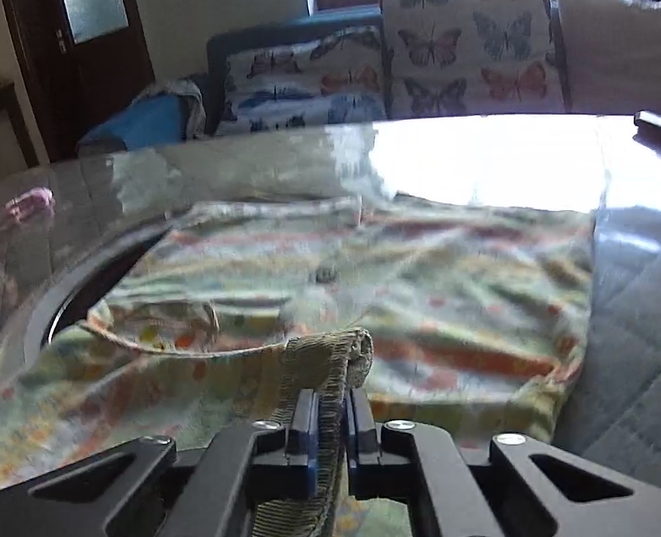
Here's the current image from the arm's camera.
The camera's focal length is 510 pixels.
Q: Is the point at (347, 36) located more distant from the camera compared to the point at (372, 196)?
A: yes
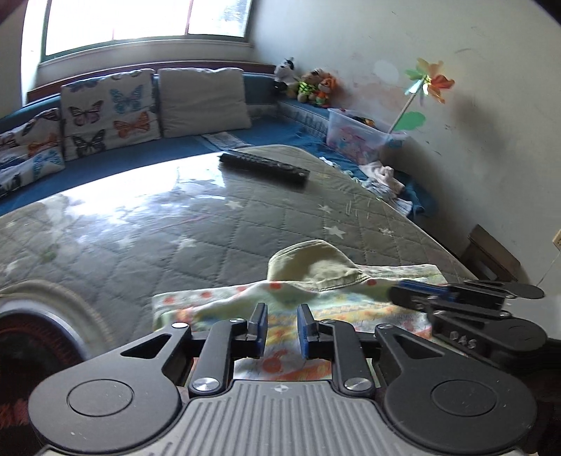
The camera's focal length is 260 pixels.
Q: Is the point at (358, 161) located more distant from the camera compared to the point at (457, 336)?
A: yes
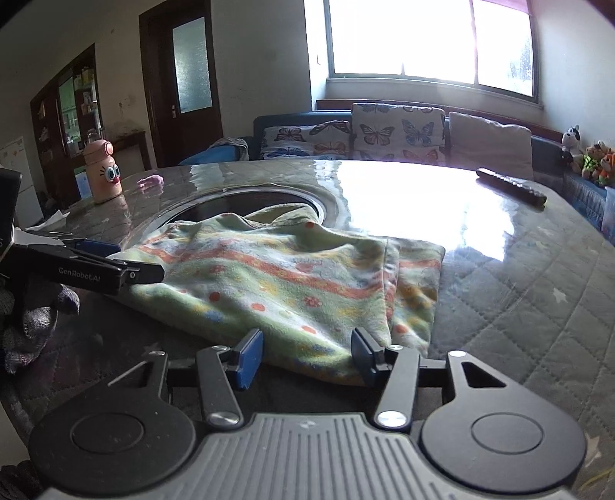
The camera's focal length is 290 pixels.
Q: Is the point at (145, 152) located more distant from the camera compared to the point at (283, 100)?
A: yes
